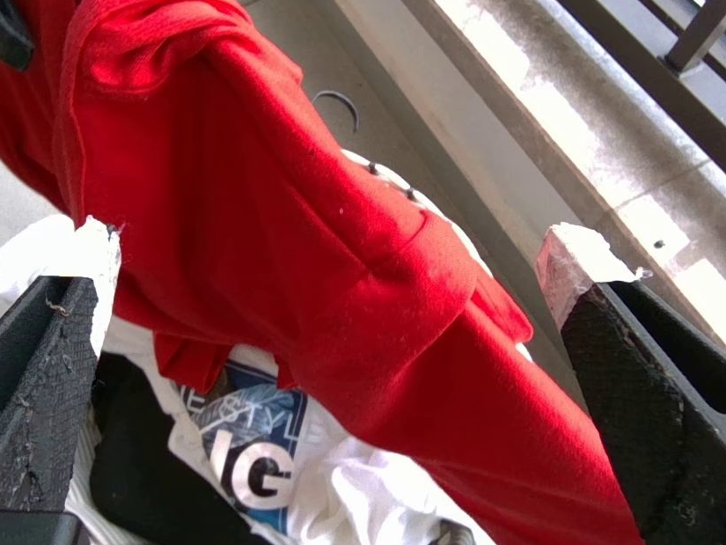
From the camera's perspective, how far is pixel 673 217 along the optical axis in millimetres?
511

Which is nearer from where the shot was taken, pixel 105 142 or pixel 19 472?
pixel 19 472

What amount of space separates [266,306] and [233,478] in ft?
0.890

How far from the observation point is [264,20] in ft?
3.442

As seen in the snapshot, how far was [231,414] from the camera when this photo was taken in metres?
0.389

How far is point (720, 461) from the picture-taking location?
0.238 feet

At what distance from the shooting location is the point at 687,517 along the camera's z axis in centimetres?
7.9

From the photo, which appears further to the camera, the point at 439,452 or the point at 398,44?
the point at 398,44

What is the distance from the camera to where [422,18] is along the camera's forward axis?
2.112 ft

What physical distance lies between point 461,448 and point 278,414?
0.882ft

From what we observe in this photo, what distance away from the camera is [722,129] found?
46.7 centimetres

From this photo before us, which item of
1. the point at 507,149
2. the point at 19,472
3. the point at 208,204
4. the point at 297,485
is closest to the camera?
the point at 19,472

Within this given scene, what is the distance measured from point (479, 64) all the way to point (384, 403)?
50.4 cm

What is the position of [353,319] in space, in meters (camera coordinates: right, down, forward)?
(-0.003, 0.011, 0.136)

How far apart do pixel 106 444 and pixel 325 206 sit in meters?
0.363

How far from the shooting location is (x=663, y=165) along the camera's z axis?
52.8cm

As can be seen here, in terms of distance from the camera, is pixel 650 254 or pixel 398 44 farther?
pixel 398 44

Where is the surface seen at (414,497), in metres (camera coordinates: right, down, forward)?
(0.030, 0.139, 0.362)

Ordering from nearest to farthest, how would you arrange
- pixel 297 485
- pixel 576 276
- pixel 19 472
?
1. pixel 19 472
2. pixel 576 276
3. pixel 297 485

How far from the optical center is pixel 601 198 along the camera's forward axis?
1.695 feet

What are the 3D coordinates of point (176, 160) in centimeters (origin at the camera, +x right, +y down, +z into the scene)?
(-4.9, -2.9, 14.4)

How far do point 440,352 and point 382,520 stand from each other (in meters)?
0.249

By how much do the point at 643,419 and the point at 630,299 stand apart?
0.072 ft
